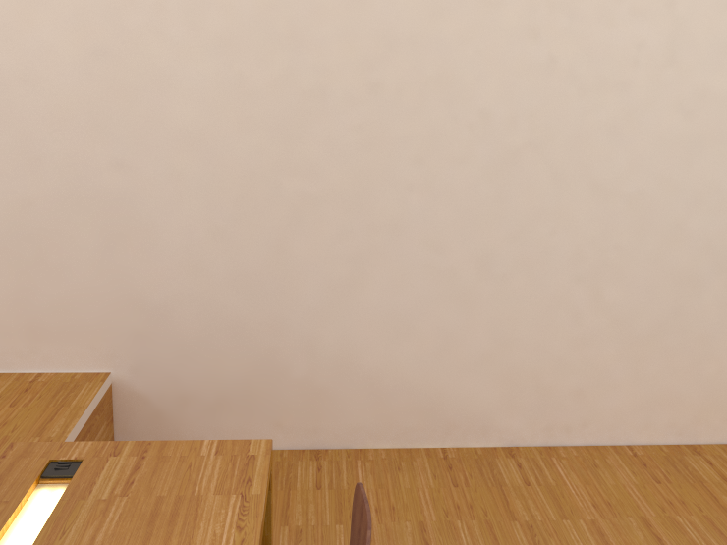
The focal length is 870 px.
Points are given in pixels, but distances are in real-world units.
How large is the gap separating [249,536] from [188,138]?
6.59ft

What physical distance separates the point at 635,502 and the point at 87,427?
222 cm

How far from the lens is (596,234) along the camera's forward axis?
3.85 m

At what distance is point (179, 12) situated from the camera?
3.55m

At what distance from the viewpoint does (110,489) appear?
234cm

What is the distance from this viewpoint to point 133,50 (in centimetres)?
357

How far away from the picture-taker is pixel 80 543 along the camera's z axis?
208 centimetres

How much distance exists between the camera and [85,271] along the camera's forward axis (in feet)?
12.4

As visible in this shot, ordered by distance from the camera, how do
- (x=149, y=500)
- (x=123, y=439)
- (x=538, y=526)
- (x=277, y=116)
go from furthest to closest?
(x=123, y=439), (x=277, y=116), (x=538, y=526), (x=149, y=500)

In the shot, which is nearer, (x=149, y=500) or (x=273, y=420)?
(x=149, y=500)

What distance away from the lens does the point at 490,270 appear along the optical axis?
3.86 meters

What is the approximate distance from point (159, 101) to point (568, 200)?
1793 millimetres

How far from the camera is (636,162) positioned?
378cm

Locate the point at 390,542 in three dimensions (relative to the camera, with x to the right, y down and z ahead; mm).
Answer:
(101, 997, 3229)

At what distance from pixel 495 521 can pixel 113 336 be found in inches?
70.9

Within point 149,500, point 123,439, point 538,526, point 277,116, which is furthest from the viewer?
point 123,439

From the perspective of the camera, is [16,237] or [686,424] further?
[686,424]

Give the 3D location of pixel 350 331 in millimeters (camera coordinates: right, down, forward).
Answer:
(-58, 262, 3893)

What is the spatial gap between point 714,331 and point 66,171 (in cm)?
296

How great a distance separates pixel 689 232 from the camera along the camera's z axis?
386cm

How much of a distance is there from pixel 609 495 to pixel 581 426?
505mm

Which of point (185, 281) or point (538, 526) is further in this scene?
point (185, 281)

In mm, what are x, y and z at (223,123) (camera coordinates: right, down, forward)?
(-581, -623, 3658)
